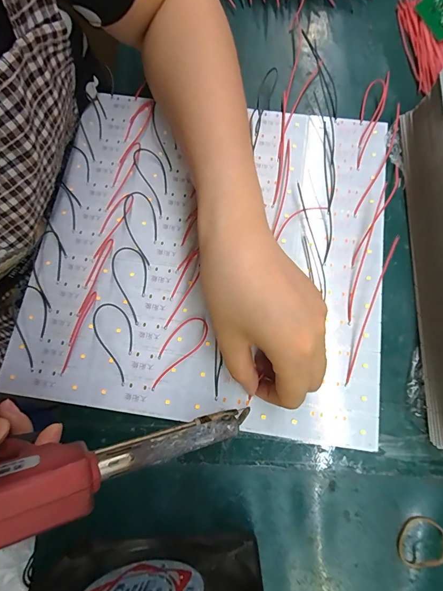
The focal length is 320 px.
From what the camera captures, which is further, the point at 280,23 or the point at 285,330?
the point at 280,23

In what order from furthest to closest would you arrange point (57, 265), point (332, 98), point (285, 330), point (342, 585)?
point (332, 98) > point (57, 265) > point (342, 585) > point (285, 330)

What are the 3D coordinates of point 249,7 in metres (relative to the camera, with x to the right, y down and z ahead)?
(0.030, -0.296, 0.333)

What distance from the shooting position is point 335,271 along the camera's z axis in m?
0.26

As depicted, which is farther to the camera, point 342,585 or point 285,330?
point 342,585

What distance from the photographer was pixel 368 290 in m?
0.25

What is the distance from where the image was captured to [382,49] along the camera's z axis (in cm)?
31.1

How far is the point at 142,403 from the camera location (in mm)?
240

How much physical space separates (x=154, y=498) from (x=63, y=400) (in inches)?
3.75

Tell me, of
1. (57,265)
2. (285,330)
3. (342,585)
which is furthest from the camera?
(57,265)

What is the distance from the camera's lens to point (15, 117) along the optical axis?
0.625 ft

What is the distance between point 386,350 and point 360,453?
76 mm

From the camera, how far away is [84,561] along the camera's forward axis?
0.658ft

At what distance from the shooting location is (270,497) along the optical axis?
0.22 m

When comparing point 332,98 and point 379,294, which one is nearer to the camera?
point 379,294

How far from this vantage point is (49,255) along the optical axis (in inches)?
10.74

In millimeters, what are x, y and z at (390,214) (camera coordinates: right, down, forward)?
(144, -69, 270)

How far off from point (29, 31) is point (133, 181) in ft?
0.39

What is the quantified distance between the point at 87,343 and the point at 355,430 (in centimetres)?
20.8

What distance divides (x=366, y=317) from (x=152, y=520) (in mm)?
210

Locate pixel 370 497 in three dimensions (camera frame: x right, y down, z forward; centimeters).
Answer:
(10.2, 13.8, 21.8)

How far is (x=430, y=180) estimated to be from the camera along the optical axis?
0.851 ft

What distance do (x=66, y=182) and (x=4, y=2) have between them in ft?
0.44
